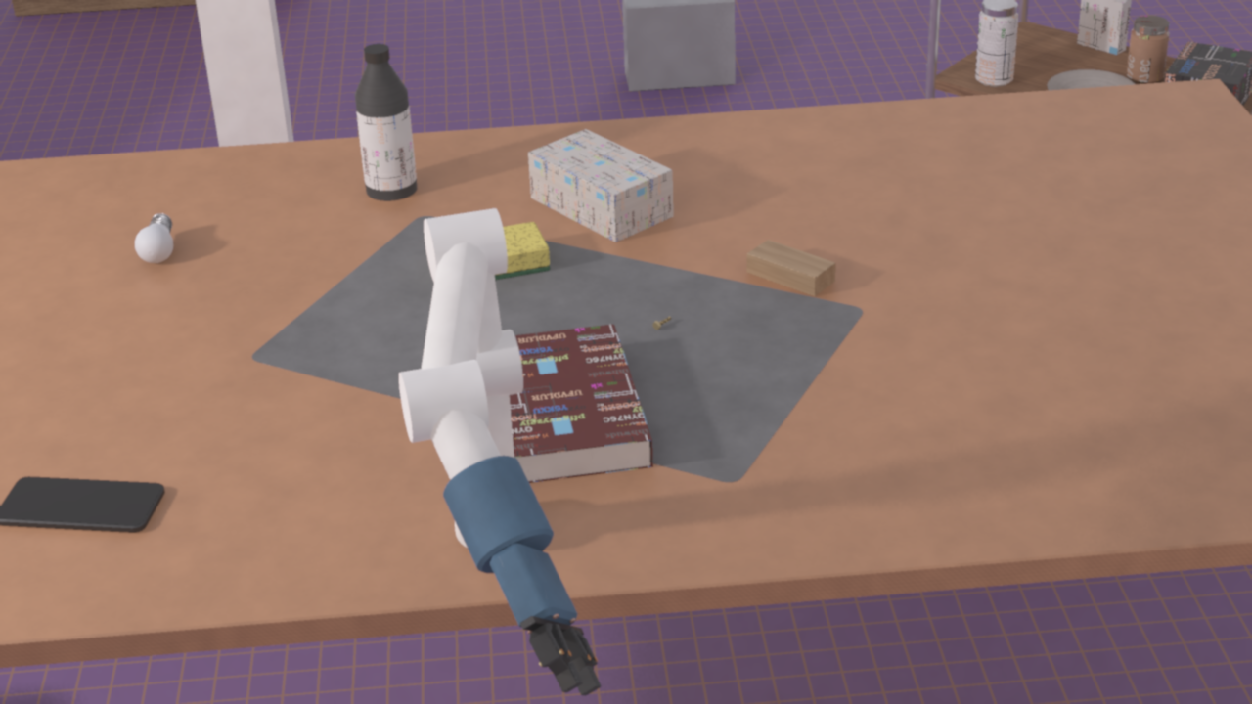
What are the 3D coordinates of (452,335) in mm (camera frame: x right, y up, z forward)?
(-140, 13, 1532)

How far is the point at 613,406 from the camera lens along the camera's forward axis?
186.9 centimetres

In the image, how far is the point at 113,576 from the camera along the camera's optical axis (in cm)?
172.0

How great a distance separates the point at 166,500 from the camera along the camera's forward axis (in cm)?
181.7

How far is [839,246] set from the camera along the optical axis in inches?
86.39

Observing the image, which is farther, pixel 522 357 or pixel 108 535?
pixel 522 357

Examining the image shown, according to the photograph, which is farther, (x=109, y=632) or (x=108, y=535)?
(x=108, y=535)

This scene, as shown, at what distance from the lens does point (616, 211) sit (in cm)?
220.0

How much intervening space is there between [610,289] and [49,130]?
2.697m

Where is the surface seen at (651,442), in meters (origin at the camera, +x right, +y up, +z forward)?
(0.025, -0.086, 1.820)

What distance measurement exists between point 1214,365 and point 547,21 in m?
3.173

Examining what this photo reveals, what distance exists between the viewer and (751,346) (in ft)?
6.613

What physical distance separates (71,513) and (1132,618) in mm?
1672

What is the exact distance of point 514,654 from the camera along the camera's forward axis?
2.818 meters

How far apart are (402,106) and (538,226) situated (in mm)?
219

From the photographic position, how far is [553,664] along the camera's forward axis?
1.396 meters

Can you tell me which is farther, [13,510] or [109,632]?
[13,510]

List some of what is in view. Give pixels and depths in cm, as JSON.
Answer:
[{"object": "phone", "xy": [80, 504], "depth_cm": 180.2}, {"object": "bulb", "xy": [156, 240], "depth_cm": 218.8}]
